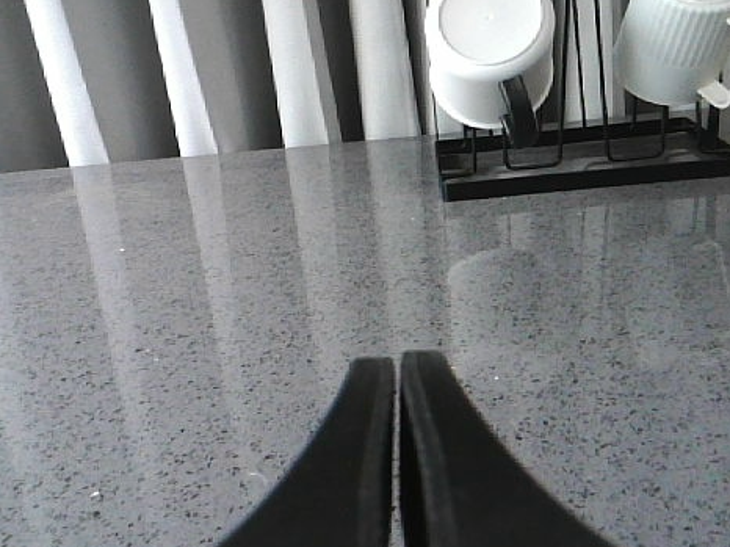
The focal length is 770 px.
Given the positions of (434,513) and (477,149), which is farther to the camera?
(477,149)

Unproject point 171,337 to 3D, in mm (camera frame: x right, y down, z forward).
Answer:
(-103, 34, 425)

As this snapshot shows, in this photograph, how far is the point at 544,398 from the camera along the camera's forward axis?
0.33 m

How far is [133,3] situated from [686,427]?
2.122 ft

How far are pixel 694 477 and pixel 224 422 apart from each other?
0.19 m

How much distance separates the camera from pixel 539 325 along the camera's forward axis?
0.39 m

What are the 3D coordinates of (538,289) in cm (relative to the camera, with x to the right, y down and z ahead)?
(9.5, 0.9, 42.2)

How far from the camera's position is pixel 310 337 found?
40.3 centimetres

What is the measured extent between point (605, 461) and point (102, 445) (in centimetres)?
20.6

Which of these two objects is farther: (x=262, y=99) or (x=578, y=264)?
(x=262, y=99)

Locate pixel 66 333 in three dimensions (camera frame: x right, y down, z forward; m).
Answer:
(-0.164, 0.032, 0.445)

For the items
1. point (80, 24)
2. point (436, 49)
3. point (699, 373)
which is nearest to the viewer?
point (699, 373)

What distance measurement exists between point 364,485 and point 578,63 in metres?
0.59

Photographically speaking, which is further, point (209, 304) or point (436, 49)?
point (436, 49)

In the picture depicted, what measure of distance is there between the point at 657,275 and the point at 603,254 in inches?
1.53

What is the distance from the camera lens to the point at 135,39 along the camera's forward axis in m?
0.76

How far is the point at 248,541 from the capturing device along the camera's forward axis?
71 millimetres

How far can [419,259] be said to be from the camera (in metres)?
0.48

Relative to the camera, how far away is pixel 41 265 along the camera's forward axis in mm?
544

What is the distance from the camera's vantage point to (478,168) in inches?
23.94

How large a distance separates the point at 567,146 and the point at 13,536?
0.50 metres

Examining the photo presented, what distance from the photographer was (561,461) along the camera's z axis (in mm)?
292

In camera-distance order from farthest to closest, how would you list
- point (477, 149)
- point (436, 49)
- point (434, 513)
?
1. point (477, 149)
2. point (436, 49)
3. point (434, 513)
